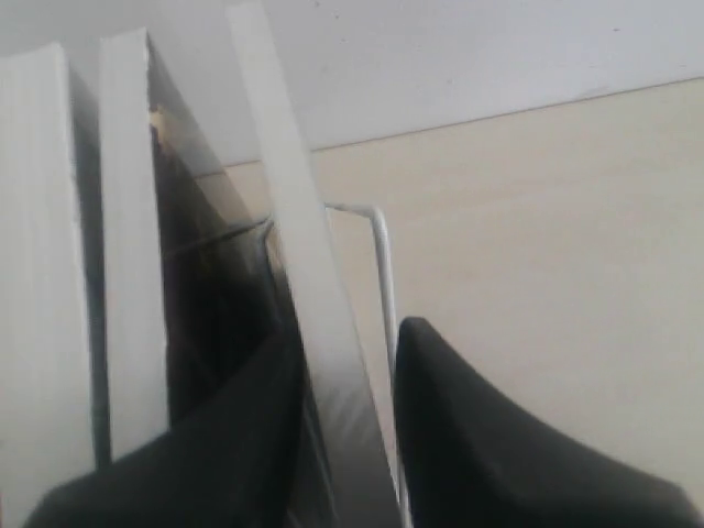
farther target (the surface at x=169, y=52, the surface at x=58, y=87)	The surface at x=169, y=52
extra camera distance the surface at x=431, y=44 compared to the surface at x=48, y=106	16.8 centimetres
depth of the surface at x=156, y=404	9.5 centimetres
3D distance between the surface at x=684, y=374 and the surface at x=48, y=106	33.3 centimetres
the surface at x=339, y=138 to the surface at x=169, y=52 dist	12.8 centimetres
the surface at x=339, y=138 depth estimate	35.7 centimetres
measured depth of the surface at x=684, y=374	30.8 centimetres
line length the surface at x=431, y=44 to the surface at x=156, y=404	24.8 centimetres
